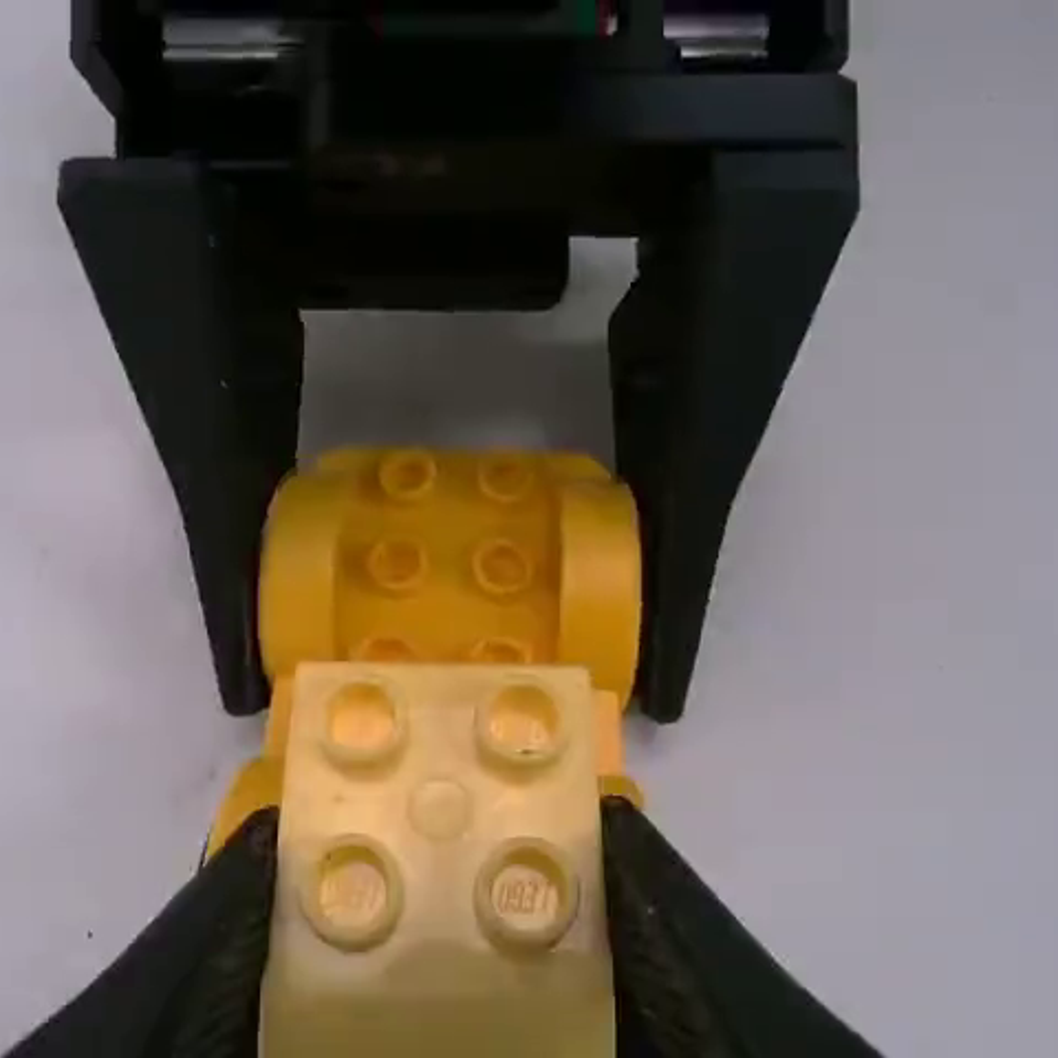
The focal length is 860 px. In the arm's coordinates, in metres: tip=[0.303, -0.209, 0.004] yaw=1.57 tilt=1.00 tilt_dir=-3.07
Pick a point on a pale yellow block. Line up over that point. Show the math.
Pale yellow block: pixel (439, 884)
Spot straight below the gripper: (441, 849)
Error right in the image ≈ 0.002 m
Error up in the image ≈ -0.006 m
Image right, in the arm's axes = (cos(yaw), sin(yaw)) = (cos(1.57), sin(1.57)) = (0.001, 1.000)
Image up, in the arm's axes = (-sin(yaw), cos(yaw)) = (-1.000, 0.001)
Move = error right · image right + error up · image up = 0.002 · (0.001, 1.000) + (-0.006) · (-1.000, 0.001) = (0.006, 0.002) m
Goal = tip + move = (0.303, -0.209) + (0.006, 0.002) = (0.309, -0.207) m
Length of the move = √(0.006² + 0.002²) = 0.006 m
Lined up to begin with (within 0.02 m)? 0.006 < 0.02, so yes
